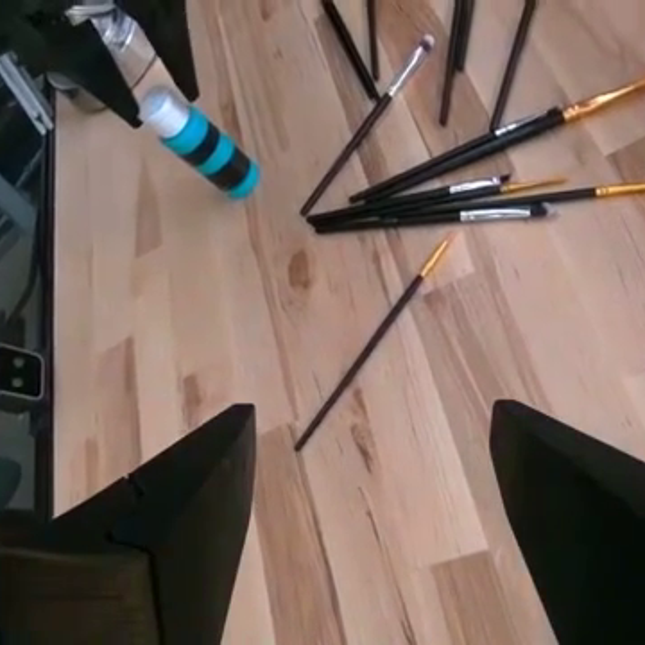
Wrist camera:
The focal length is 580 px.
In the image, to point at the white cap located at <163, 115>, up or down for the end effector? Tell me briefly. Up, toward the white cap located at <163, 115>.
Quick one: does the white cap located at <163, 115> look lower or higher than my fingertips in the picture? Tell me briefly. The white cap located at <163, 115> is higher in the picture.
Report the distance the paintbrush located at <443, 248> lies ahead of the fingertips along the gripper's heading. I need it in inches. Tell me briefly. It's 9.8 inches.
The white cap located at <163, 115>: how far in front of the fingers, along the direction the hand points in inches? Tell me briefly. Close to 12.1 inches.
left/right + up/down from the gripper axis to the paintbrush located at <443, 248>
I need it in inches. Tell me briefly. Go 2.3 inches to the right and 1.0 inches down.
